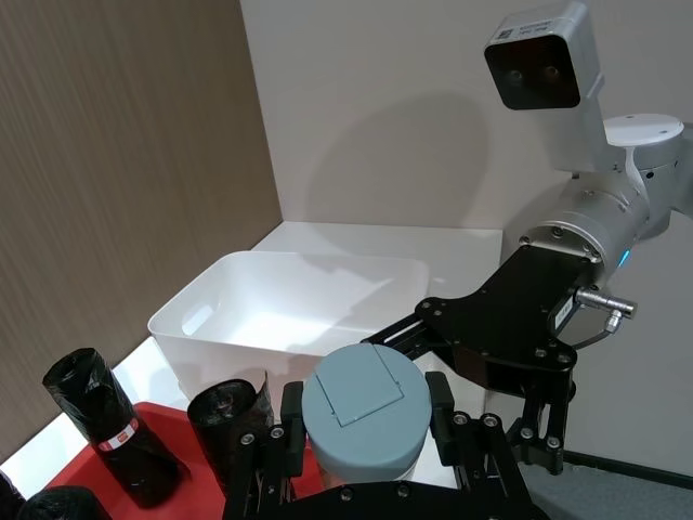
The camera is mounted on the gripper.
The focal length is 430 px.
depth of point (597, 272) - 10.0 in
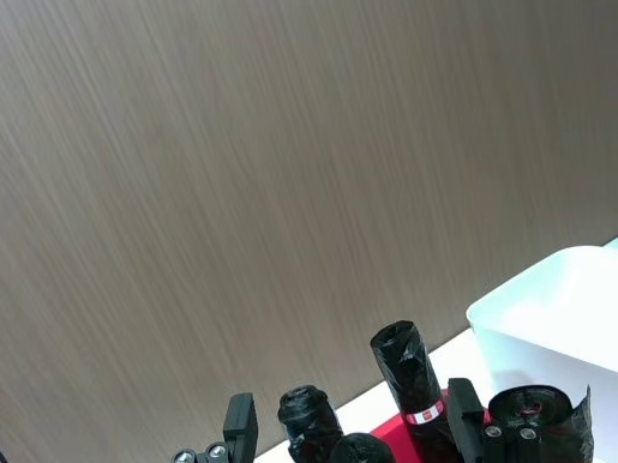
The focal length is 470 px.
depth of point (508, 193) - 26.6 in
